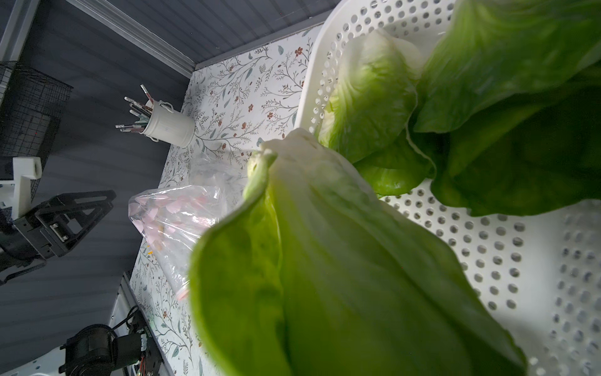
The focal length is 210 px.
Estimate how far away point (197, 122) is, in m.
0.632
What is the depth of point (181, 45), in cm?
67.2
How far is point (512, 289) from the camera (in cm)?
17.4
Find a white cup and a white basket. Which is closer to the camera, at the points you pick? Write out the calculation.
White cup: at (170, 127), depth ≈ 56.8 cm
White basket: at (529, 260), depth ≈ 16.9 cm
Depths: 16.9 < 56.8
Closer to the camera: white basket
